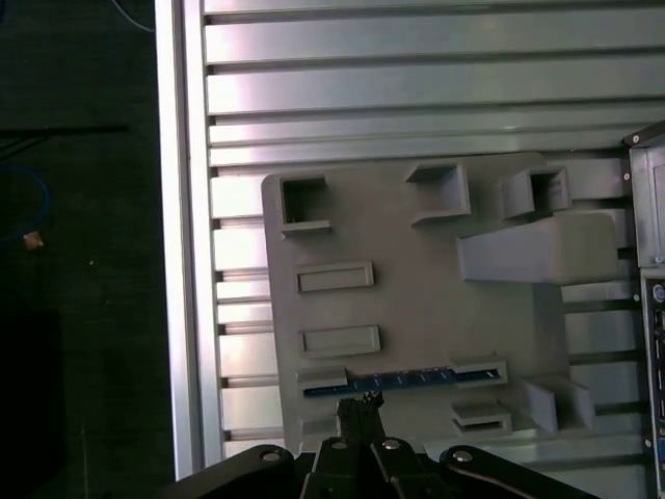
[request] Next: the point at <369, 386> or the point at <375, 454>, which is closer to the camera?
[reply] point at <375, 454>
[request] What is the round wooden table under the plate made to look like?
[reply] The table isn't round or wooden; it is a straight-edged surface of ribbed, silvery metal.
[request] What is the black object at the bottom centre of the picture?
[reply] It is the robot's or hand-held device's gripper.
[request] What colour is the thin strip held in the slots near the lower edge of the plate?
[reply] The thin strip is blue.
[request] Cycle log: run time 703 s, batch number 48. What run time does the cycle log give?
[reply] 703 s
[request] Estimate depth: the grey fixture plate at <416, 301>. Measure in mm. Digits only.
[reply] 304
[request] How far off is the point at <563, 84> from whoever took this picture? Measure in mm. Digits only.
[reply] 319
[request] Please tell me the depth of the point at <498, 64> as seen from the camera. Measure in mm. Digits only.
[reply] 319
